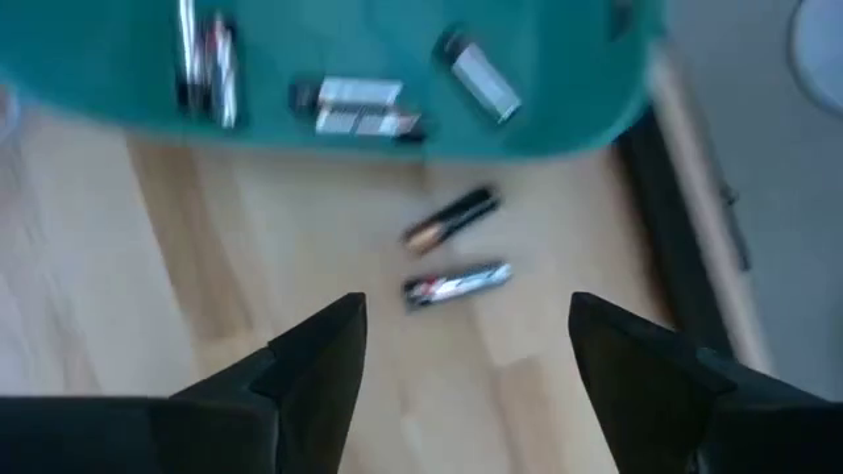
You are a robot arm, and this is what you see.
Quick check: fingertips to the teal bin at 88,50, along the approach axis, how far? Answer in millimetres. Leave out the unit. Answer: 79
Going 100 mm along the direction the fingers point: short of the black-and-silver battery at 435,289 still? Answer: nope
how much left or right till im lined up with the black-and-silver battery at 435,289
Answer in millimetres. Leave out the unit. Positive means right. Answer: -7
Sideways adjustment for the teal bin at 88,50? Answer in millimetres. Leave out the unit. Count right as positive. Answer: -139
vertical offset of the teal bin at 88,50 from the tool axis in the gripper's own frame? Answer in millimetres. Leave out the unit. Use signs: + is up. Answer: 66
